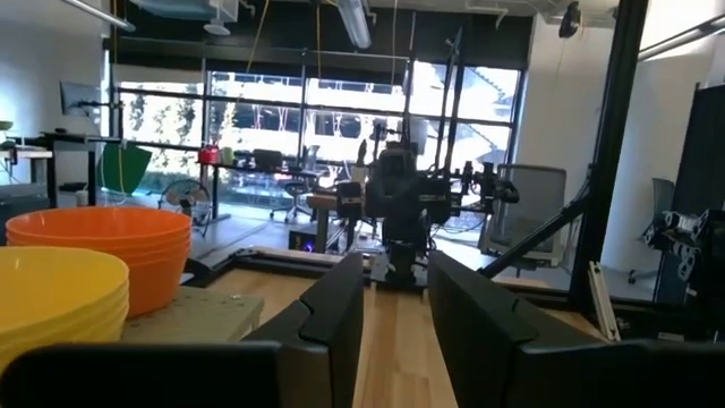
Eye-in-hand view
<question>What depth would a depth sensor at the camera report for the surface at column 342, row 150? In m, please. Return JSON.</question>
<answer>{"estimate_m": 4.42}</answer>
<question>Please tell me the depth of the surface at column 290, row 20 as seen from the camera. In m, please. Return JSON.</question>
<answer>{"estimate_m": 4.39}</answer>
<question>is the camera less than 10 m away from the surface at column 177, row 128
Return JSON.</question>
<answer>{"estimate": true}</answer>
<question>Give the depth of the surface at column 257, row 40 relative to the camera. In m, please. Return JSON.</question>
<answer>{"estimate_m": 4.44}</answer>
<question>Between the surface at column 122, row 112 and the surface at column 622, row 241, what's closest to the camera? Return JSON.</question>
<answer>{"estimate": "surface at column 622, row 241"}</answer>
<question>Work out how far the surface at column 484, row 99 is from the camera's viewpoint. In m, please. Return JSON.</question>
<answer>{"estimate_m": 4.14}</answer>
